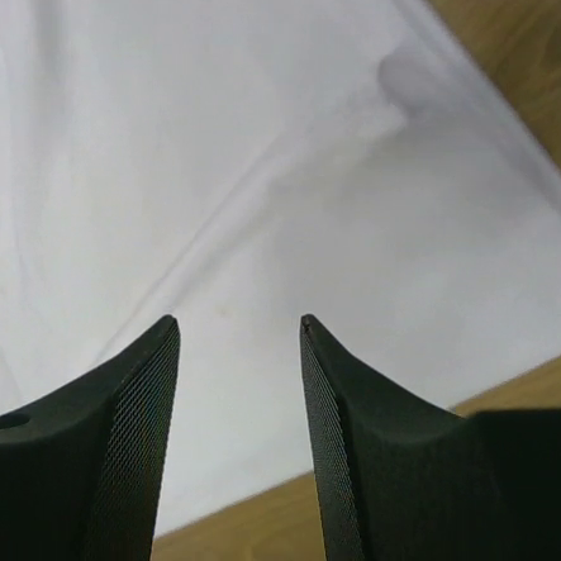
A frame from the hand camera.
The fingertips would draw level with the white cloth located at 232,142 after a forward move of 0.096 metres.
